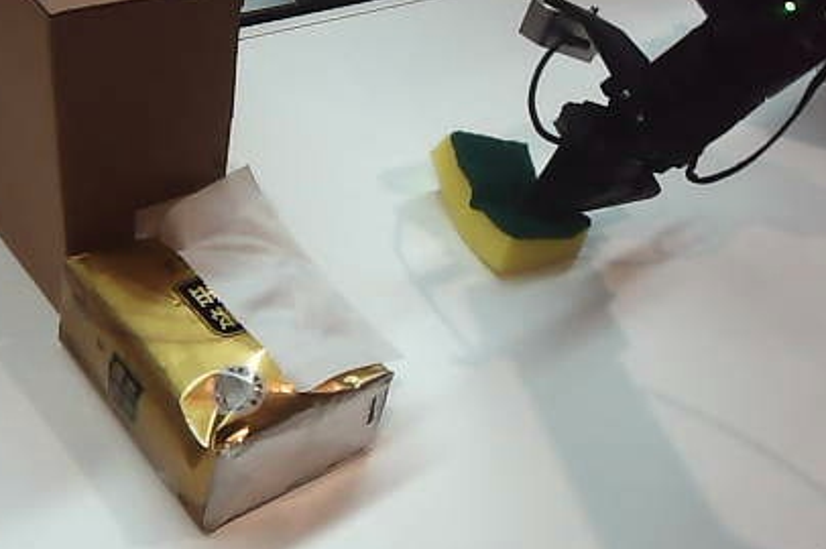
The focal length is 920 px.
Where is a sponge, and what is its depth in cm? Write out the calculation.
Location: (487, 173)
Edge pixels: (446, 137), (555, 263)
Span in the image = sqrt((555 - 446)^2 + (263 - 137)^2) = 167 px
Physical span: about 11.1 cm
Distance = focal length * physical span / span in the image = 920 * 11.1 / 167 = 61.1 cm
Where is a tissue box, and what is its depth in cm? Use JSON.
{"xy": [228, 432], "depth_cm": 37.6}
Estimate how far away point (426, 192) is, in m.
0.627
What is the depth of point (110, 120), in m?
0.405
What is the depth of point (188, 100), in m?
0.423
